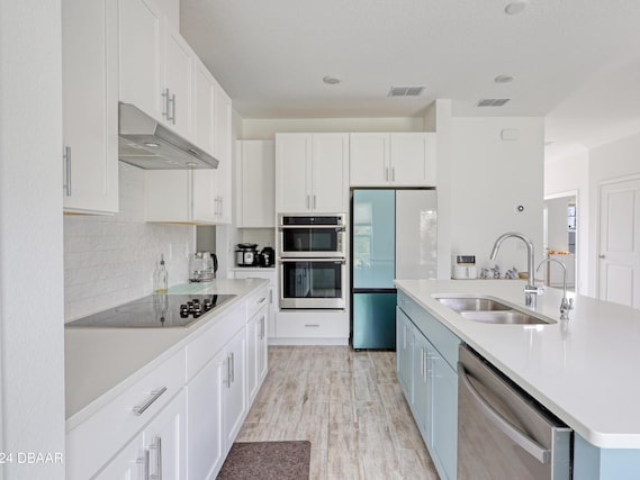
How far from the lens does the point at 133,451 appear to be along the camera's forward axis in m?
1.04

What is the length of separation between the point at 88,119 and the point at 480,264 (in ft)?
14.3

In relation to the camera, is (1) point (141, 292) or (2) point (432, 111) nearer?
(1) point (141, 292)

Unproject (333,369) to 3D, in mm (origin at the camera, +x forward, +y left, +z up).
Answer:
(3429, -127, -1188)

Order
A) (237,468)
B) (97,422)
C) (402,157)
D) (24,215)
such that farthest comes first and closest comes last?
(402,157), (237,468), (97,422), (24,215)

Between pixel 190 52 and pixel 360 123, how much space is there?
2.71 meters

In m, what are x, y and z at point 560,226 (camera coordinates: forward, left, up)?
(7.29, -4.80, 0.27)

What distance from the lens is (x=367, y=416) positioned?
2.53 meters

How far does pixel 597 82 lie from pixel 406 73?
73.4 inches

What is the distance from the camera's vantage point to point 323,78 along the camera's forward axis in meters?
3.38

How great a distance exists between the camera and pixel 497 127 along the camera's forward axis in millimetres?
4425

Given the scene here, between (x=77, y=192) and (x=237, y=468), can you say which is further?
(x=237, y=468)

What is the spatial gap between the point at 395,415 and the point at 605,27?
3.00 m

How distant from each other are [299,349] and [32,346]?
11.6ft

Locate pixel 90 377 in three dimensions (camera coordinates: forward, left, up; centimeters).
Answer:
(104, 62, -37)

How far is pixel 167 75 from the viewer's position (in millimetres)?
1826

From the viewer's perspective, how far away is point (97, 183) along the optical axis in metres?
1.26

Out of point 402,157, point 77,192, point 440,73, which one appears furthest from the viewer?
point 402,157

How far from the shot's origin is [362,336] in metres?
3.94

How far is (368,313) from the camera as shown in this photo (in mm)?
3931

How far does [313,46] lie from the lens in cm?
281

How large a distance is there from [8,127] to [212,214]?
2.03 meters
